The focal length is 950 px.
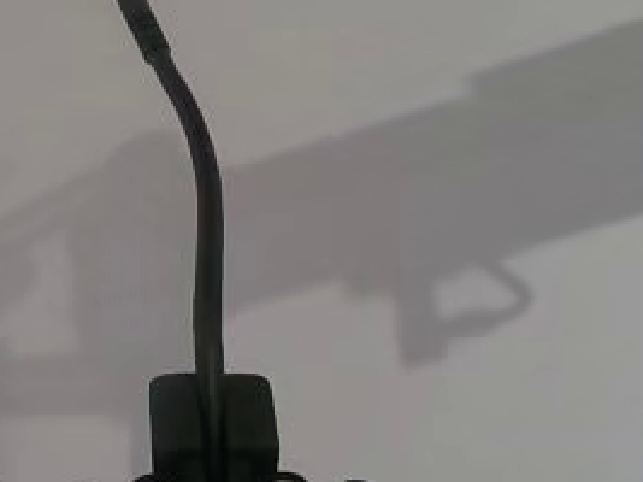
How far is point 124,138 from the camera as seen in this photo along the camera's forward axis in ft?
1.108

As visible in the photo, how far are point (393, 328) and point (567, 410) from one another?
52 mm

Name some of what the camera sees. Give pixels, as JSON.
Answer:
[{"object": "cord", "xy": [203, 237]}]

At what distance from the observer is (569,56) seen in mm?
346

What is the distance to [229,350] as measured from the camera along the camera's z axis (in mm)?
277

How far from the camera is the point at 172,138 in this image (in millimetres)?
336

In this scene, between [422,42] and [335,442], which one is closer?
[335,442]

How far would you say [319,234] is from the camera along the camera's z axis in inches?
11.95

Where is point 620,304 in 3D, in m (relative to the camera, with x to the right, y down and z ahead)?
(0.083, 0.019, 0.282)

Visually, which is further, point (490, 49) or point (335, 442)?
point (490, 49)

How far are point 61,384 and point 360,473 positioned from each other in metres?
0.092

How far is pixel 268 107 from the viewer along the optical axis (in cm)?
34.1

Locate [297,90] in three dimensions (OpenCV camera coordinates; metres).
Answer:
(-0.010, -0.053, 0.345)

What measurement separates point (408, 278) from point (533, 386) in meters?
0.049

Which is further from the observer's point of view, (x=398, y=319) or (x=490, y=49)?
(x=490, y=49)

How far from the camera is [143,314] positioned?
28.7 centimetres

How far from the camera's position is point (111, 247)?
30.5cm

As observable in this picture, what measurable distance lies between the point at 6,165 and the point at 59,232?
0.142ft
